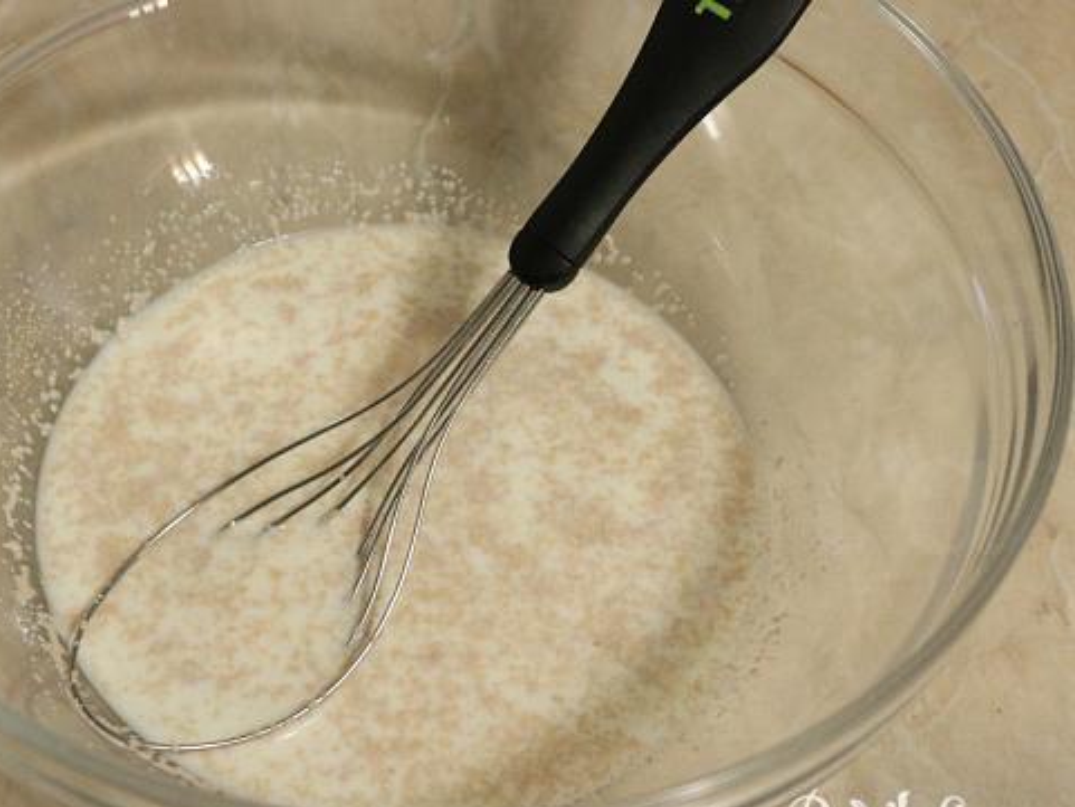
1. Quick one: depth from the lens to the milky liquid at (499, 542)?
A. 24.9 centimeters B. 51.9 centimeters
B
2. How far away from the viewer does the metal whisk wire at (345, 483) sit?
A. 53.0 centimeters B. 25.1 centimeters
A
